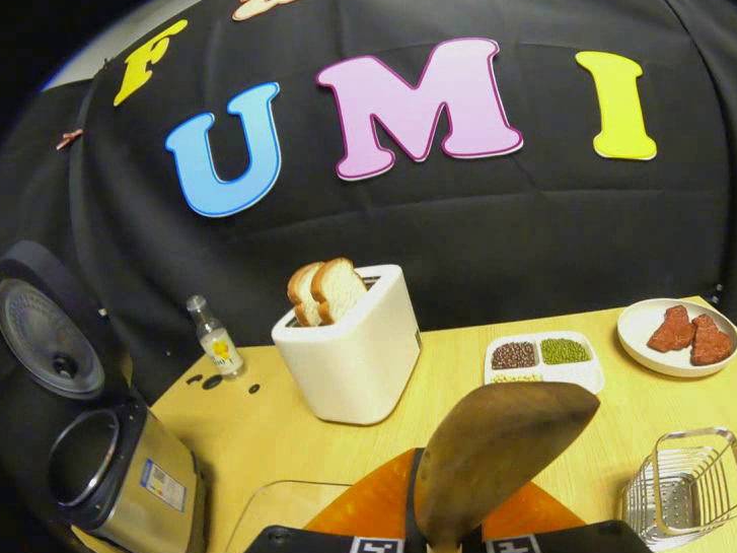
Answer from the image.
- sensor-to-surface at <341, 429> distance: 15.5 inches
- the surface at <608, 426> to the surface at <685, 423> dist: 3.9 inches
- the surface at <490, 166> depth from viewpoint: 21.8 inches
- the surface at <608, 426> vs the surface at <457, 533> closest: The surface at <457, 533>
